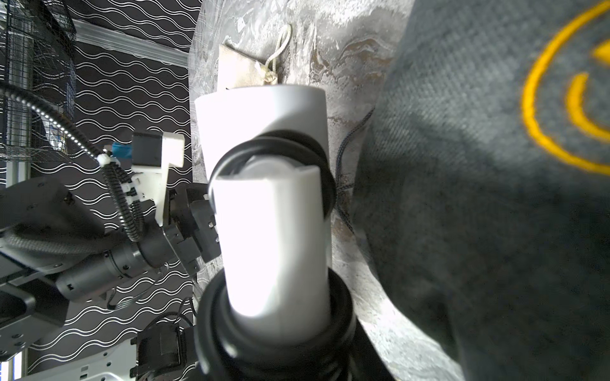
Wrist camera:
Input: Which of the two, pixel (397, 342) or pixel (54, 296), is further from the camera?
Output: Pixel (54, 296)
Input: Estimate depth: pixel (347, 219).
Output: 6.6 inches
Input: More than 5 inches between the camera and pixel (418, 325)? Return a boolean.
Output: False
